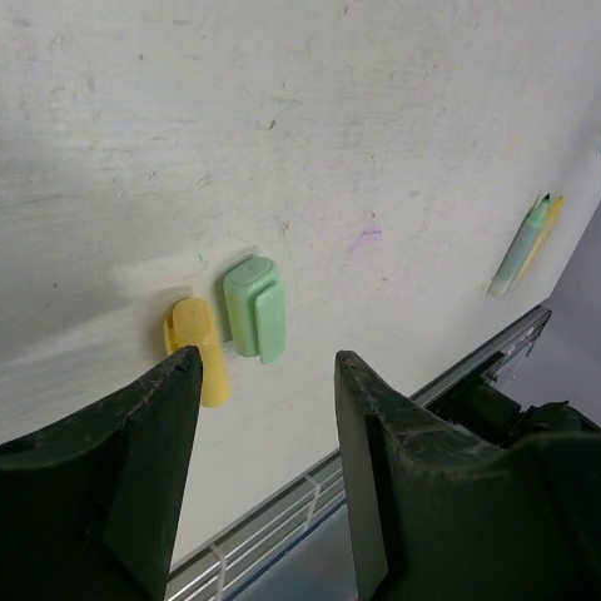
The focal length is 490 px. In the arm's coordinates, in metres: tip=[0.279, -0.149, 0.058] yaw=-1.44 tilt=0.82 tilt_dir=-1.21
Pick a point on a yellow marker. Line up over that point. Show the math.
Yellow marker: pixel (188, 326)
Going straight down, the gripper lands at: (192, 306)
Offset right in the picture ≈ -0.005 m
Offset up in the picture ≈ -0.005 m
Picture right, in the arm's axes = (cos(yaw), sin(yaw)) = (cos(-1.44), sin(-1.44)) = (0.130, -0.991)
Picture up, in the arm's axes = (-sin(yaw), cos(yaw)) = (0.991, 0.130)
Move = offset right × picture right + offset up × picture up = -0.005 × (0.130, -0.991) + (-0.005) × (0.991, 0.130) = (-0.006, 0.004) m
Target = tip + move = (0.279, -0.149) + (-0.006, 0.004) = (0.273, -0.145) m
Length of the move = √((-0.006)² + 0.004²) = 0.007 m
Lined up to begin with (within 0.02 m)? 0.007 < 0.02, so yes
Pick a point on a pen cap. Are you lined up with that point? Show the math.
Pen cap: pixel (252, 284)
Going straight down, the gripper lands at: (192, 306)
Offset right in the picture ≈ 0.025 m
Offset up in the picture ≈ -0.003 m
Picture right, in the arm's axes = (cos(yaw), sin(yaw)) = (cos(-1.44), sin(-1.44)) = (0.130, -0.991)
Picture up, in the arm's axes = (-sin(yaw), cos(yaw)) = (0.991, 0.130)
Move = offset right × picture right + offset up × picture up = 0.025 × (0.130, -0.991) + (-0.003) × (0.991, 0.130) = (0.000, -0.025) m
Target = tip + move = (0.279, -0.149) + (0.000, -0.025) = (0.279, -0.174) m
Length of the move = √(0.000² + (-0.025)²) = 0.025 m
Lined up (within 0.02 m)? 0.025 ≥ 0.02, so no
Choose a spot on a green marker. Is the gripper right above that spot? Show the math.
Green marker: pixel (531, 228)
Going straight down, the gripper lands at: (192, 306)
Offset right in the picture ≈ 0.362 m
Offset up in the picture ≈ -0.131 m (measured parallel to the ground, though from here the point appears above the landing spot)
Picture right, in the arm's axes = (cos(yaw), sin(yaw)) = (cos(-1.44), sin(-1.44)) = (0.130, -0.991)
Picture up, in the arm's axes = (-sin(yaw), cos(yaw)) = (0.991, 0.130)
Move = offset right × picture right + offset up × picture up = 0.362 × (0.130, -0.991) + (-0.131) × (0.991, 0.130) = (-0.083, -0.376) m
Target = tip + move = (0.279, -0.149) + (-0.083, -0.376) = (0.196, -0.525) m
Length of the move = √((-0.083)² + (-0.376)²) = 0.385 m
Lined up (within 0.02 m)? 0.385 ≥ 0.02, so no
